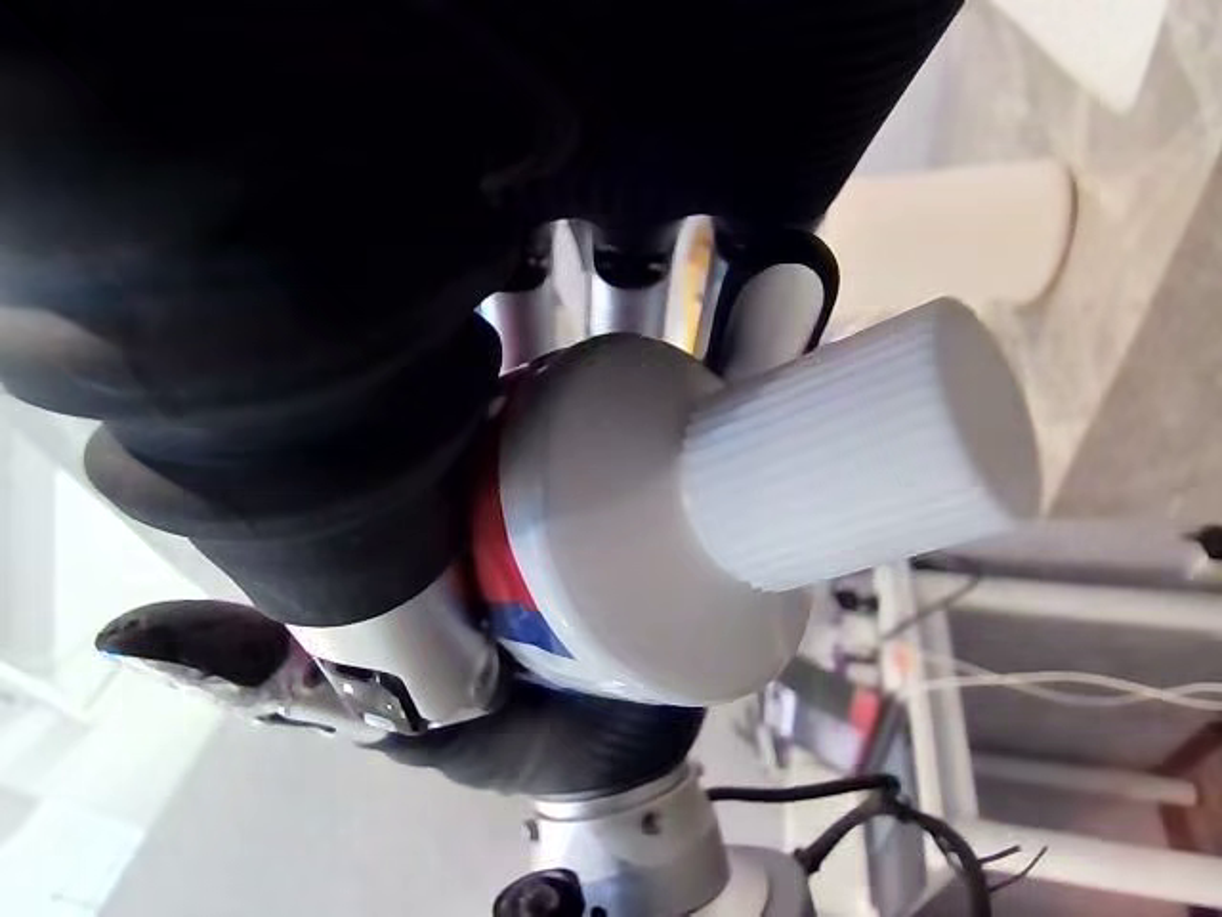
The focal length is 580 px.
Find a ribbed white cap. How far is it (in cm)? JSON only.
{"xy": [881, 449], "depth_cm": 6.3}
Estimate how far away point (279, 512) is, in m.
0.061
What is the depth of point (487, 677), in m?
0.103
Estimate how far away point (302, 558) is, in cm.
6.7
